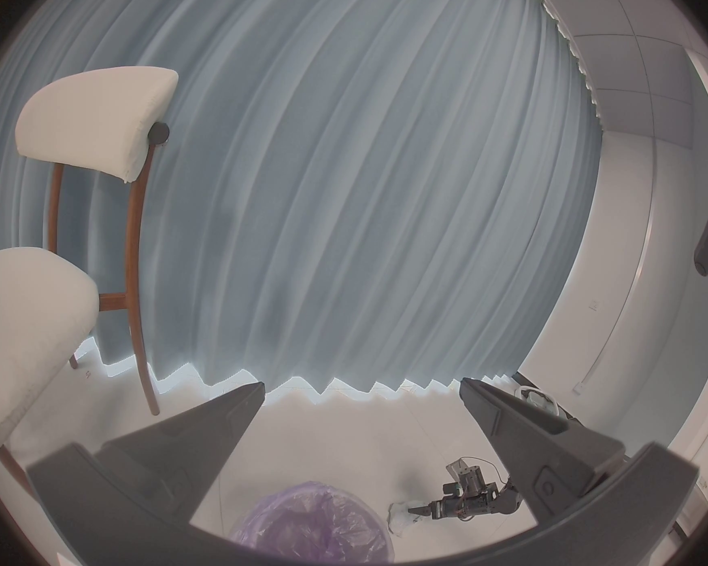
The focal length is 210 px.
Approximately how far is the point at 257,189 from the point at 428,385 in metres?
1.211

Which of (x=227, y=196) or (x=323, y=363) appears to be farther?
(x=323, y=363)

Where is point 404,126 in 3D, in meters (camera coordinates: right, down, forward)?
(0.146, -0.462, 0.519)

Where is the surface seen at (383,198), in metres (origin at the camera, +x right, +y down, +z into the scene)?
(0.088, -0.251, 0.592)

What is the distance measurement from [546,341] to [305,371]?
1.883 m

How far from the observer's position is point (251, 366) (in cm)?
63.6

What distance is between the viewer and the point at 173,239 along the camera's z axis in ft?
1.311

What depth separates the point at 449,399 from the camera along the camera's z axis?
101.8 centimetres

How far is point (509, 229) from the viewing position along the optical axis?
79.8 cm

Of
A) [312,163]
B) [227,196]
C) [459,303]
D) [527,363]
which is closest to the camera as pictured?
[227,196]

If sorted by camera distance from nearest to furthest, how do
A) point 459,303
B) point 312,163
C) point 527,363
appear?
1. point 312,163
2. point 459,303
3. point 527,363

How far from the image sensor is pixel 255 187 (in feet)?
1.406

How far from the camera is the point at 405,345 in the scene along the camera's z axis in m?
0.832

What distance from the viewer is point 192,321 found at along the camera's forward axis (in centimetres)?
49.9

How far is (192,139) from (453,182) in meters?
0.747

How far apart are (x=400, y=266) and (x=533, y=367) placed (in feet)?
5.613

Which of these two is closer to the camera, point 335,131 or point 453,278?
point 335,131

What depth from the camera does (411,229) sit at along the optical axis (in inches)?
25.76

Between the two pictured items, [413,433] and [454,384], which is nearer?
[413,433]

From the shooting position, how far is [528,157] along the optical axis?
0.680 m

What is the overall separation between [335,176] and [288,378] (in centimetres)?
70.9

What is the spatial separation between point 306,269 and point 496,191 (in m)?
0.784

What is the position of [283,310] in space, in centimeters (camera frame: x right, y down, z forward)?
(-19.6, 7.6, 56.1)
